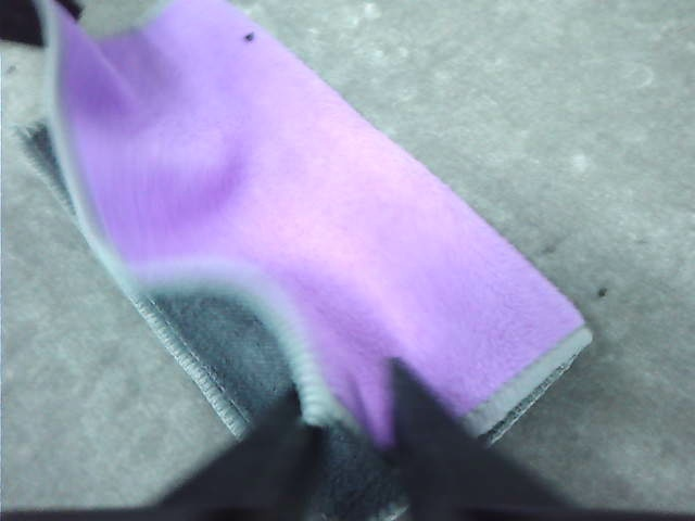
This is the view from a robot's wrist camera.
Estimate the camera's range to the spot at pixel column 614, row 488. Measure in inches. A rough figure will do. Answer in a sentence.
Answer:
The camera is separated from the spot at pixel column 614, row 488 by 6 inches.
Tell me the distance from the viewpoint to the spot at pixel column 37, row 228. Measure in inches. A rough figure will do. Answer in a sentence.
Answer:
The distance between the lens and the spot at pixel column 37, row 228 is 9 inches.
Checking: how far is the spot at pixel column 581, row 216 from my camera right now? Measure in inches. A rough figure will do. Answer in a sentence.
Answer:
The spot at pixel column 581, row 216 lies at roughly 8 inches from the camera.
